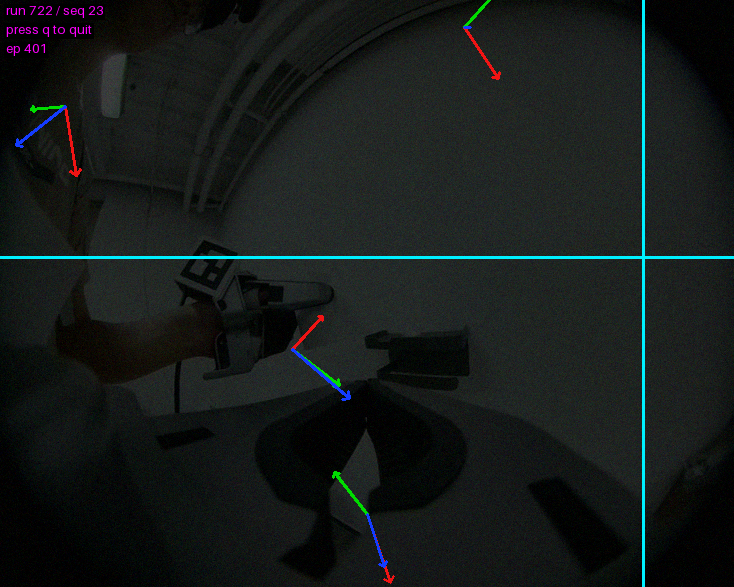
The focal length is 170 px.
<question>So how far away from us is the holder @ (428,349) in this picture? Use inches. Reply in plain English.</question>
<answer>Relative to the camera, the holder @ (428,349) sits at a depth of 9.2 inches.</answer>
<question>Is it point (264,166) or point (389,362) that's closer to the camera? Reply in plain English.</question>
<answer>In this photo, of point (264,166) and point (389,362), the one closer to the camera is point (389,362).</answer>
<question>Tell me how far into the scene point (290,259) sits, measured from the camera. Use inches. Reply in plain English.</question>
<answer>From the viewpoint of this photo, point (290,259) is 23.8 inches away.</answer>
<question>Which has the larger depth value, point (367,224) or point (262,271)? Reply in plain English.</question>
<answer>For point (367,224) versus point (262,271), the deeper object is point (262,271).</answer>
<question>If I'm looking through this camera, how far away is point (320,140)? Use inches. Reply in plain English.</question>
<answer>The camera is separated from point (320,140) by 21.8 inches.</answer>
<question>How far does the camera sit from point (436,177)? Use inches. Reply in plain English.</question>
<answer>Point (436,177) is at a depth of 12.2 inches.</answer>
